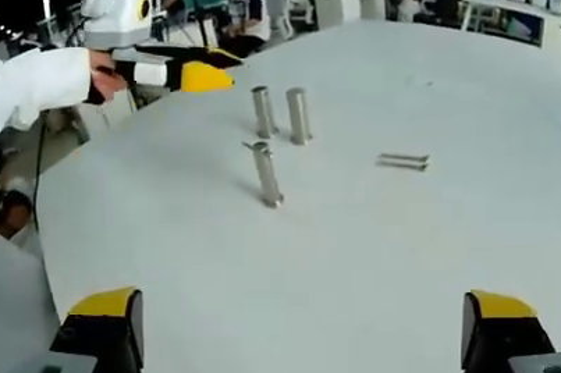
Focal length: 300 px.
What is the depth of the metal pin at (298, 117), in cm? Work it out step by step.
Physical span ≈ 6.8 cm
Endpoints: (293, 88), (303, 144)
Span in the image = sqrt((303 - 293)^2 + (144 - 88)^2) = 57 px
Depth = focal length * physical span / span in the image = 300 * 6.8 / 57 = 35.8 cm
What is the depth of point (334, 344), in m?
0.16
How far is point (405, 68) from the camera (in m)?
0.52
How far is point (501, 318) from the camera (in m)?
0.07
